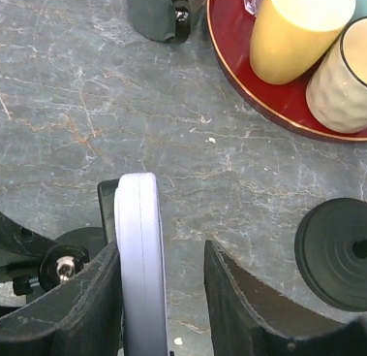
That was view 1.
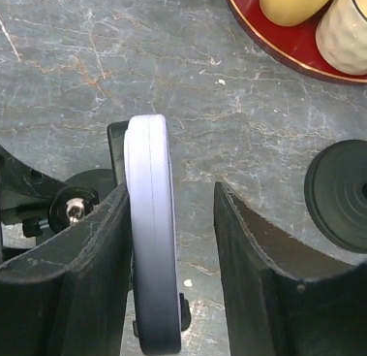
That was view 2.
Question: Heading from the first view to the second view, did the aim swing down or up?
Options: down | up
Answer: down

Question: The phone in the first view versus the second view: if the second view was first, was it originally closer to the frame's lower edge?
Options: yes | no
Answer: no

